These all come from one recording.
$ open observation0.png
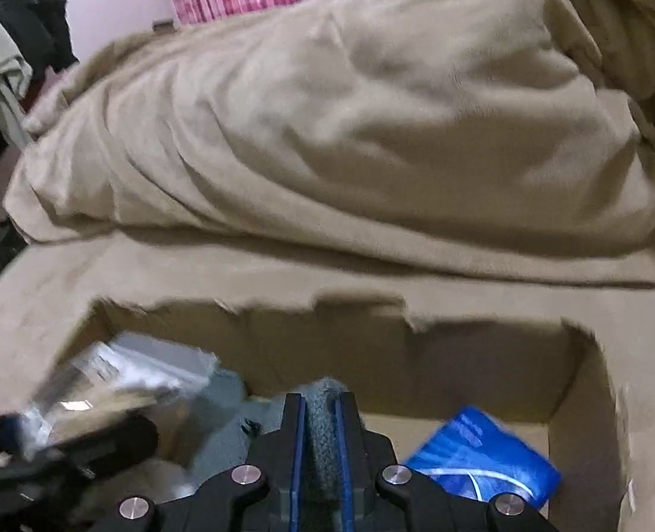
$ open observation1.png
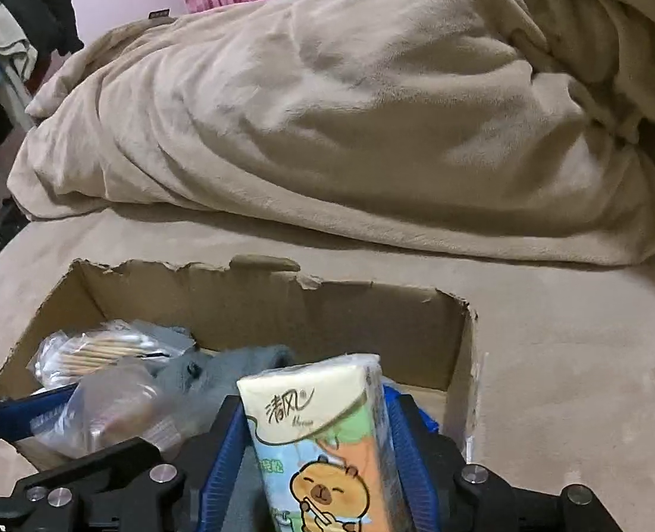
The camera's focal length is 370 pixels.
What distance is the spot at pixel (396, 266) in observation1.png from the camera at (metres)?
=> ~0.256 m
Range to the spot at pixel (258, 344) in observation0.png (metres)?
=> ~0.163 m
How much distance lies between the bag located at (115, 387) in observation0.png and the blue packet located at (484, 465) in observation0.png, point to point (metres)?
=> ~0.147 m
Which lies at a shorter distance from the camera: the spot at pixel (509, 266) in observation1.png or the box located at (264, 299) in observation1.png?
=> the box located at (264, 299) in observation1.png
